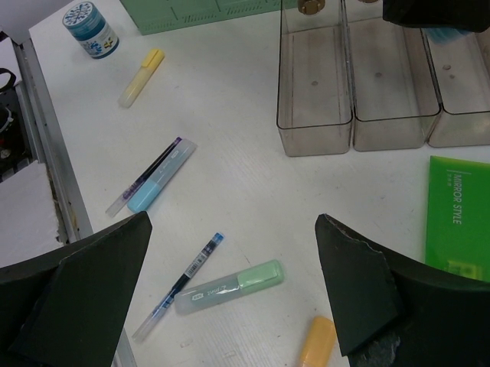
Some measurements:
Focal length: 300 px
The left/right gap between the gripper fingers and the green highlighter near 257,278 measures 0.018 metres right.
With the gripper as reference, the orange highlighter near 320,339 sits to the right.
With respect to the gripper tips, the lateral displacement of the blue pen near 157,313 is 0.089 metres left.
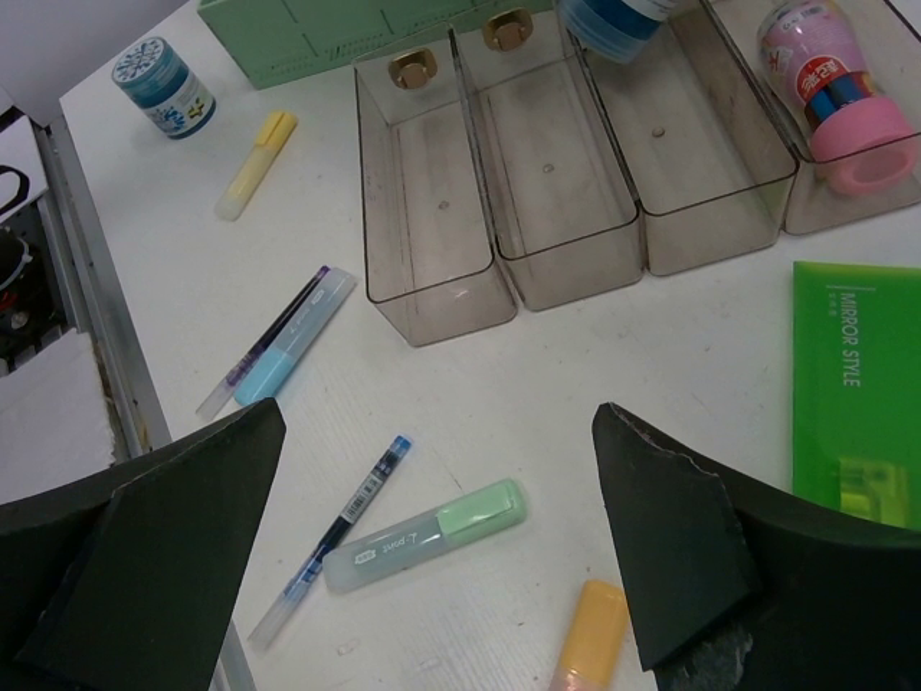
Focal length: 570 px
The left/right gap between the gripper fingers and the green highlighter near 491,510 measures 0.022 metres right.
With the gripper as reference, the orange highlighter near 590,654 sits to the right.
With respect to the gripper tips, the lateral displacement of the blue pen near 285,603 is 0.095 metres left.
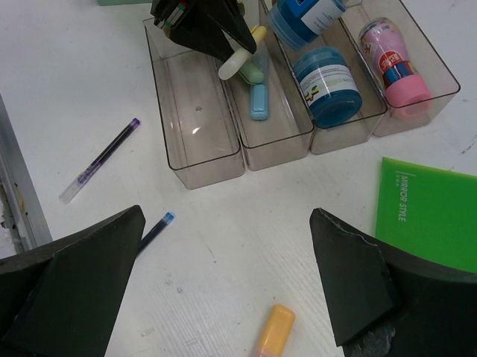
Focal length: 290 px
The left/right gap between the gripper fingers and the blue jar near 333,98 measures 0.105 metres right.
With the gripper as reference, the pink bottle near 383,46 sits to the right.
